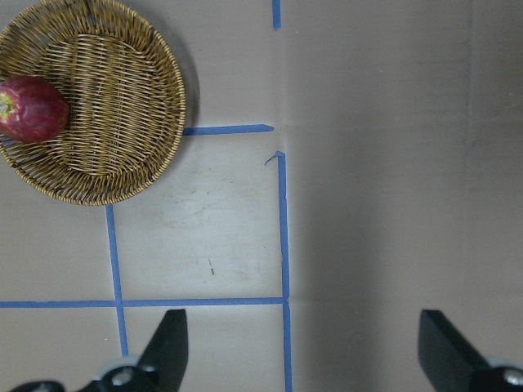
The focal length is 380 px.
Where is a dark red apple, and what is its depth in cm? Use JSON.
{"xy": [33, 108], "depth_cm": 43.6}
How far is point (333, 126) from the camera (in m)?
0.484
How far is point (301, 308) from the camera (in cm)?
52.9
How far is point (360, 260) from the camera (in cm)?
51.3
